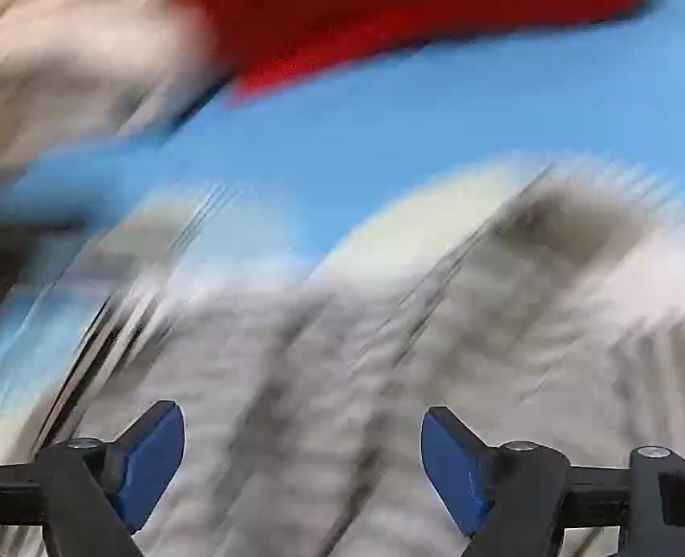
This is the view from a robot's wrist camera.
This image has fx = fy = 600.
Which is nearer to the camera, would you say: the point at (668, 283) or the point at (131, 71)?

point at (668, 283)

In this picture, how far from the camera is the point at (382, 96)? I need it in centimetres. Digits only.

66.2

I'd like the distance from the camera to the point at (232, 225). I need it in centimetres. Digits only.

55.1

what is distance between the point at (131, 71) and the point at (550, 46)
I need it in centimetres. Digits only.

58.0

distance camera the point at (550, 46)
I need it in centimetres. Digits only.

62.0

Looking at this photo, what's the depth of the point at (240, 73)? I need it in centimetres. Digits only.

84.4

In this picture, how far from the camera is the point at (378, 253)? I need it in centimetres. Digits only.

43.5

